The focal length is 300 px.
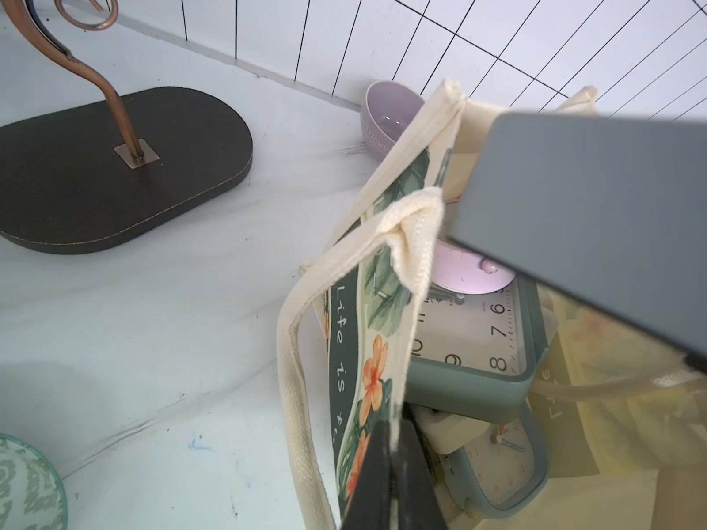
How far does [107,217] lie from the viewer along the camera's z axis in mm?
278

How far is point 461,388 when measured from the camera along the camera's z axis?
0.18 metres

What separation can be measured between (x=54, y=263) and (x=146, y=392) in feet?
0.40

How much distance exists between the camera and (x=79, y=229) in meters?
0.27

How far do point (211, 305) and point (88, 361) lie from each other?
0.09 metres

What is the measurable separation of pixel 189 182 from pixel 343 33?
0.898 ft

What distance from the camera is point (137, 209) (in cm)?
28.7

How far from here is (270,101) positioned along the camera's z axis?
0.41 metres

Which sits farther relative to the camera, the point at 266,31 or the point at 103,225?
the point at 266,31

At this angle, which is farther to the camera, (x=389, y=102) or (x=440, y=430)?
(x=389, y=102)

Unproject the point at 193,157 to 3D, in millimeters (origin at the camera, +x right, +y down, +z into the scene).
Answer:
(-159, -102, 323)

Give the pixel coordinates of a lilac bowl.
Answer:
[385, 119]

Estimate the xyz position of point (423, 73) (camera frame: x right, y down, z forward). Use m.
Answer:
(0.109, -0.272, 0.443)

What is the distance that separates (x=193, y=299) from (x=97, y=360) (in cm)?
7.4

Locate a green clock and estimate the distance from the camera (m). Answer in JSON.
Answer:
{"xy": [468, 349], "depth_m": 0.185}

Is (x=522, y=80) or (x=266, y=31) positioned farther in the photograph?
(x=522, y=80)

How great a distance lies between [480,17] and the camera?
37.7 cm

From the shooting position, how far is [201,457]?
251 millimetres

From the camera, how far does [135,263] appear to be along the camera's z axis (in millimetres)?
288
